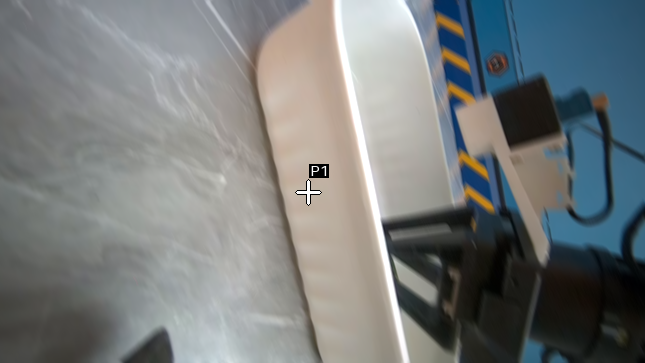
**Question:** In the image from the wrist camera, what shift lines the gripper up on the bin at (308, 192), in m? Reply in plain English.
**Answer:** To point right at the bin at (308, 192), I need to shift 0.004 meters to the left and 0.010 meters up.

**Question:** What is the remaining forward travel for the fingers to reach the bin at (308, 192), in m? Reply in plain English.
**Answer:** In the gripper's forward direction, the gap from the tips to the bin at (308, 192) measures 0.077 meters.

